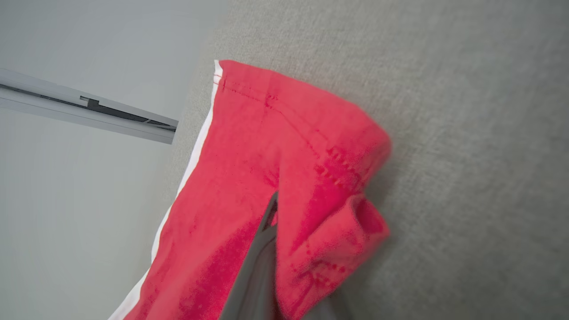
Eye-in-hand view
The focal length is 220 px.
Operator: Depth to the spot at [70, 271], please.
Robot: 24.5 in
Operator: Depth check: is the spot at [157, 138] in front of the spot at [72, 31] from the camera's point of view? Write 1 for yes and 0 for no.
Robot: 0
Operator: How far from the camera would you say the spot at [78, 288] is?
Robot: 25.9 in
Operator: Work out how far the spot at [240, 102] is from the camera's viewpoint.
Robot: 6.3 in
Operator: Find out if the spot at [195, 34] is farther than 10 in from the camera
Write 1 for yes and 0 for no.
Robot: 1
